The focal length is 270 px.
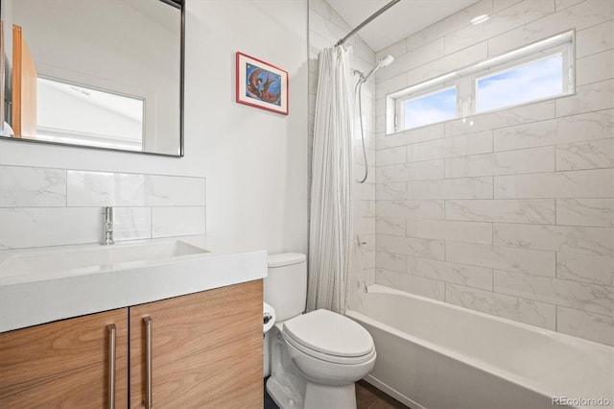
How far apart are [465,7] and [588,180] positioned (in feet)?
4.69

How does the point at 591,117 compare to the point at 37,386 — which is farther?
the point at 591,117

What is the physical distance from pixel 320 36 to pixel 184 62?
1.13 meters

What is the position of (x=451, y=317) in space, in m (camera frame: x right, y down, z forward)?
(1.04, 0.81, 1.93)

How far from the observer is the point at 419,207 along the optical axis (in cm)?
218

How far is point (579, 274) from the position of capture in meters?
1.50

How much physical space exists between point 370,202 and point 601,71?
158 centimetres

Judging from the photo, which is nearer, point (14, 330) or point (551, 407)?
point (14, 330)

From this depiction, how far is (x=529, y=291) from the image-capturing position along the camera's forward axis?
5.43 feet

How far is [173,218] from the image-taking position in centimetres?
135

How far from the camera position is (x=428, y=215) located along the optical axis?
212cm

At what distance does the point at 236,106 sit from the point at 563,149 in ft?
6.34

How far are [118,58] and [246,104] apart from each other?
0.64 m

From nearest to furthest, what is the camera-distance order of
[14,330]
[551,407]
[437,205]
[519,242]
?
[14,330], [551,407], [519,242], [437,205]

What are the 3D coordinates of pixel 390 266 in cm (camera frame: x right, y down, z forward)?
(74, 55, 237)

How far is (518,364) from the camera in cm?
159

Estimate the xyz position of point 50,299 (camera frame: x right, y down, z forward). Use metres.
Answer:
(-0.57, 0.21, 0.59)

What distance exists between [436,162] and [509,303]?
3.52 feet

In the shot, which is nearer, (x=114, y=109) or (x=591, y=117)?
(x=114, y=109)

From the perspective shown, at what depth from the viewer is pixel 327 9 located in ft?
6.90

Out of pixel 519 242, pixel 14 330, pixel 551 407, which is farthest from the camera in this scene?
pixel 519 242

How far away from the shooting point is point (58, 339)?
61 centimetres

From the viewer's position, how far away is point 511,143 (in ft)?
5.65
